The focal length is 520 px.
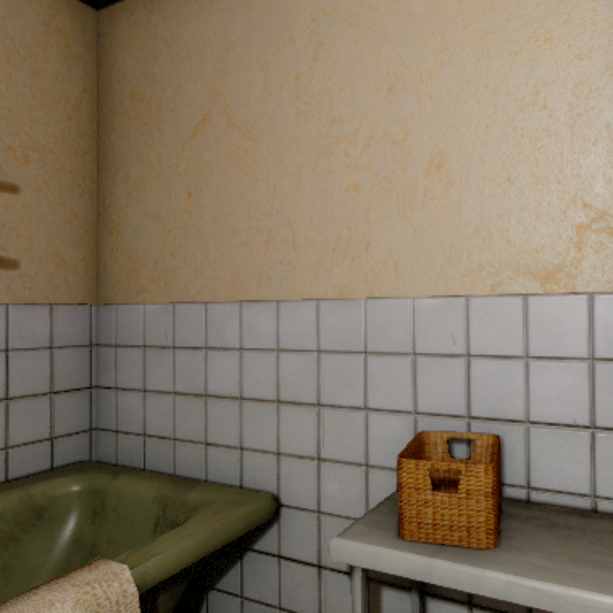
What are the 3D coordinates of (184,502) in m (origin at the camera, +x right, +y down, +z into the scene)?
(-0.42, 0.70, 1.91)

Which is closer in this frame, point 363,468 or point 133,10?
point 363,468

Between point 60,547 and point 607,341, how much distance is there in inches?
81.7

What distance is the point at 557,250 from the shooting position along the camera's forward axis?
137cm

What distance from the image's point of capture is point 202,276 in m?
2.11

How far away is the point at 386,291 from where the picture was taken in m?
1.66

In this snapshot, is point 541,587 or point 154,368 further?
point 154,368

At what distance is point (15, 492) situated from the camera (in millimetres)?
2036

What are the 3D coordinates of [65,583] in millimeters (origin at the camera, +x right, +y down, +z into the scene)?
(-544, 637, 1273)

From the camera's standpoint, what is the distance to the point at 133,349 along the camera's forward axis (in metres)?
2.33

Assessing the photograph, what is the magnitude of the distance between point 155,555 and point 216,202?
4.09ft

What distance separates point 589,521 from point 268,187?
58.3 inches

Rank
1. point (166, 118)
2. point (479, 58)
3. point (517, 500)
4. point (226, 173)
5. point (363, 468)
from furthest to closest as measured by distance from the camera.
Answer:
point (166, 118), point (226, 173), point (363, 468), point (479, 58), point (517, 500)

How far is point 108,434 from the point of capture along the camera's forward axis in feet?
7.90

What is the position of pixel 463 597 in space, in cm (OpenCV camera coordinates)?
(48, 88, 151)

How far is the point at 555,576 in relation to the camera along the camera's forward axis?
98cm

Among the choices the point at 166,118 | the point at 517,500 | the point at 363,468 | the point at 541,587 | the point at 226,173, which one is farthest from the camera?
the point at 166,118

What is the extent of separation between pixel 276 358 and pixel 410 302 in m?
0.56

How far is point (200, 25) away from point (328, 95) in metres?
0.71

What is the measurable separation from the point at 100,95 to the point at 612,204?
2.19m

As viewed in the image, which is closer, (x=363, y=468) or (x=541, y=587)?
(x=541, y=587)

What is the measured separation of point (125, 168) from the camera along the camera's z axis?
2.37 meters

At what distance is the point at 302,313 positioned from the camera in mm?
1846
